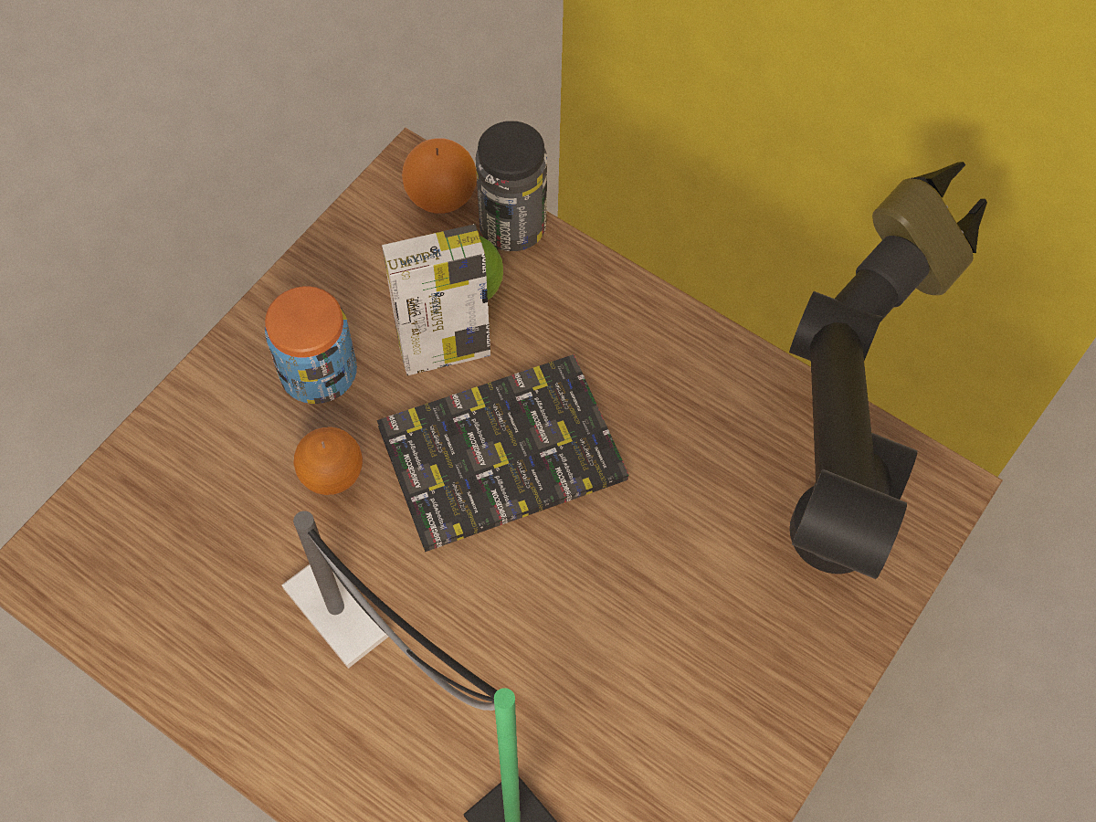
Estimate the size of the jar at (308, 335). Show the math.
Real span ≈ 12.3 cm
Opposite edges: (293, 289), (330, 400)
Span in the image = sqrt((330 - 293)^2 + (400 - 289)^2) = 117 px
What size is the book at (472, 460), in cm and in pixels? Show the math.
Real span ≈ 21.8 cm
Opposite edges: (400, 486), (601, 414)
Span in the image = sqrt((601 - 400)^2 + (486 - 414)^2) = 214 px
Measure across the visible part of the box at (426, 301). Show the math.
Real span ≈ 9.2 cm
Opposite edges: (393, 307), (486, 292)
Span in the image = sqrt((486 - 393)^2 + (307 - 292)^2) = 94 px
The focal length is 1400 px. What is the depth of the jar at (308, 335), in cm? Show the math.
Distance from the camera = focal length * real span / span in the image = 1400 * 12.3 / 117 = 147.2 cm
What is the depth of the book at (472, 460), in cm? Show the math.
Distance from the camera = focal length * real span / span in the image = 1400 * 21.8 / 214 = 142.6 cm
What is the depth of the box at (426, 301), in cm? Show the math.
Distance from the camera = focal length * real span / span in the image = 1400 * 9.2 / 94 = 137.0 cm
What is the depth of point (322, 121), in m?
2.75
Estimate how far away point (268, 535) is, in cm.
138.7
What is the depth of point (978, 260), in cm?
172.2
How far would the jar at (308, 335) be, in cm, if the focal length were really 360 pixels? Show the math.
Distance from the camera = focal length * real span / span in the image = 360 * 12.3 / 117 = 37.8 cm
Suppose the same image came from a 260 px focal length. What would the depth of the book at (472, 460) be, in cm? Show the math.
Distance from the camera = focal length * real span / span in the image = 260 * 21.8 / 214 = 26.5 cm
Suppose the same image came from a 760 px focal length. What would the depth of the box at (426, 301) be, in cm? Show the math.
Distance from the camera = focal length * real span / span in the image = 760 * 9.2 / 94 = 74.4 cm
